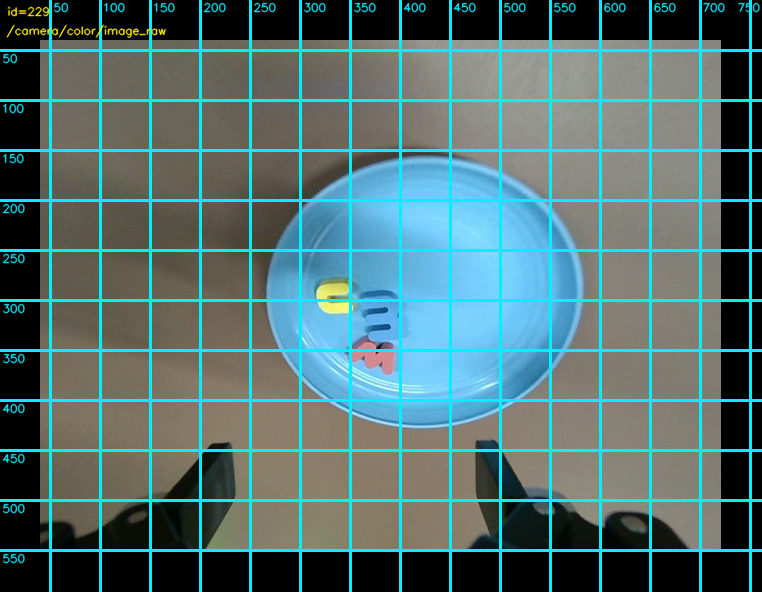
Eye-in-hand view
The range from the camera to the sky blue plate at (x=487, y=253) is 26.0 cm.
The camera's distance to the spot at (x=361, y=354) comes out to 29.7 cm.
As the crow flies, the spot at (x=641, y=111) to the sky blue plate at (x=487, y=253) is 11.1 cm.
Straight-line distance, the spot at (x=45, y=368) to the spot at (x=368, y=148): 31.7 cm.
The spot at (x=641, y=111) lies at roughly 22.0 cm from the camera.
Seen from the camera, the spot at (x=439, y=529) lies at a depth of 40.9 cm.
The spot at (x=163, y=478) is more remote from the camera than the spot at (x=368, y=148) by 15.6 cm.
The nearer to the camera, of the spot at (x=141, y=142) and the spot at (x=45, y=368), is the spot at (x=141, y=142).
